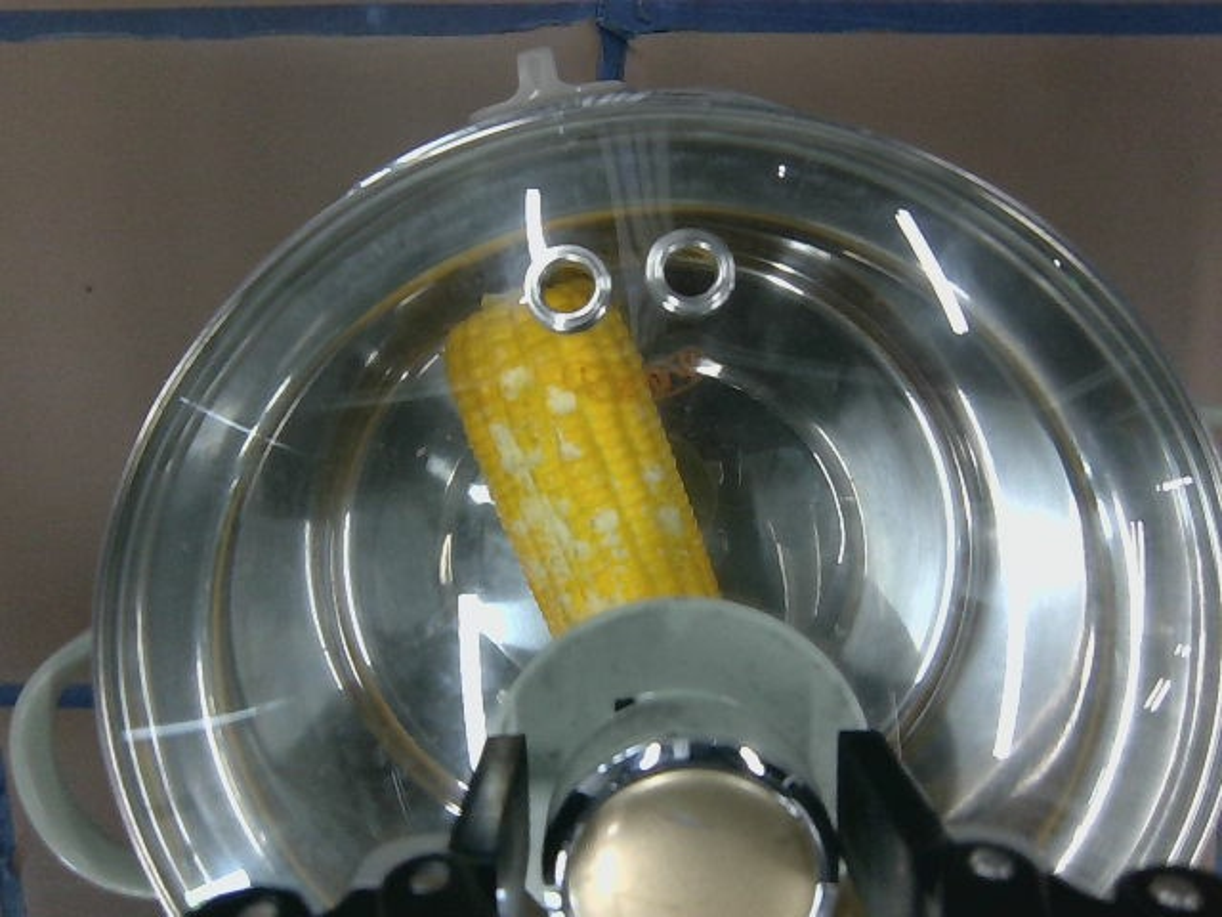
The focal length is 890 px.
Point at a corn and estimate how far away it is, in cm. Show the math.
Position in the image: (562, 421)
Endpoints: (490, 484), (662, 426)
Size in pixels = √((662 − 490)² + (484 − 426)²) = 182 px
Actual size ≈ 4.7 cm
Distance = focal length × actual size ÷ size in pixels = 890 × 4.7 ÷ 182 = 23.0 cm
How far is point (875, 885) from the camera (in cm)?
13.2
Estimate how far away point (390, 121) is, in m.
0.30
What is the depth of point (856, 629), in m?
0.28
